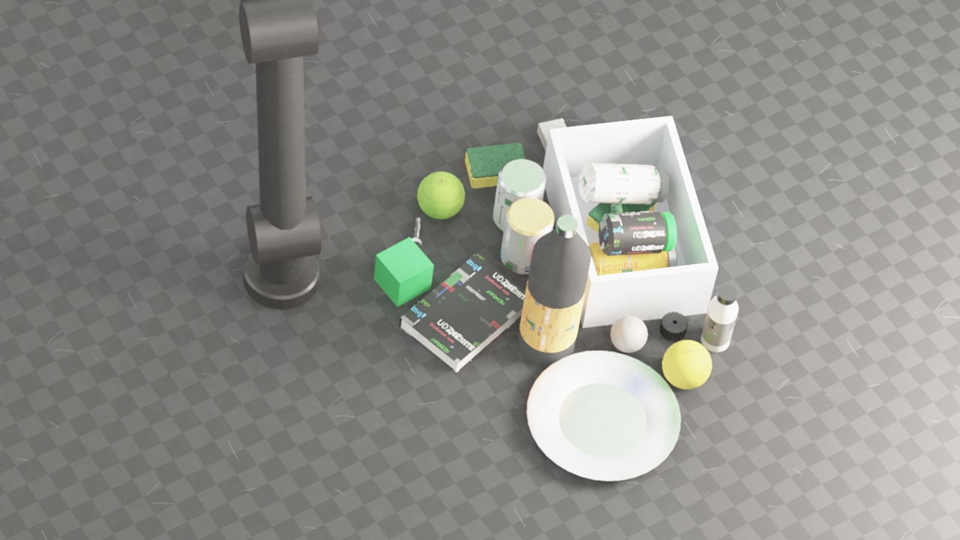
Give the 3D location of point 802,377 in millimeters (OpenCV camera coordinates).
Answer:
(499, 166, 4589)

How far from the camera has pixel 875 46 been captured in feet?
16.40

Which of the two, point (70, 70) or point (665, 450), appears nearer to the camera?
point (665, 450)

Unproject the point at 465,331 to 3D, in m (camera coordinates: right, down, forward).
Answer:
(-0.022, 0.095, 4.554)

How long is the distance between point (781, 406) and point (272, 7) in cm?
101.1

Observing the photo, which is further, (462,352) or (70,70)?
(70,70)

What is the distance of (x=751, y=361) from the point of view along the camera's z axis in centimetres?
459.9

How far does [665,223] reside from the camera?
4568 mm

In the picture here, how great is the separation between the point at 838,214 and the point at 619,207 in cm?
37.1

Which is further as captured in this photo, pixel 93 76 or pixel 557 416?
pixel 93 76

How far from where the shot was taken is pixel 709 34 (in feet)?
16.35

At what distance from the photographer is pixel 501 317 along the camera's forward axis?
4575 mm

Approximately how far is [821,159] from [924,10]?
0.39m

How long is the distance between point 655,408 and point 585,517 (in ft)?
0.73

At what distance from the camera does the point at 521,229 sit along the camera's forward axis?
4573mm

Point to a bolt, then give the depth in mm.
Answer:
(417,232), 4672 mm

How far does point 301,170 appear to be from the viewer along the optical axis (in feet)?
14.47

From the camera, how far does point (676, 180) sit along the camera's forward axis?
4688 mm
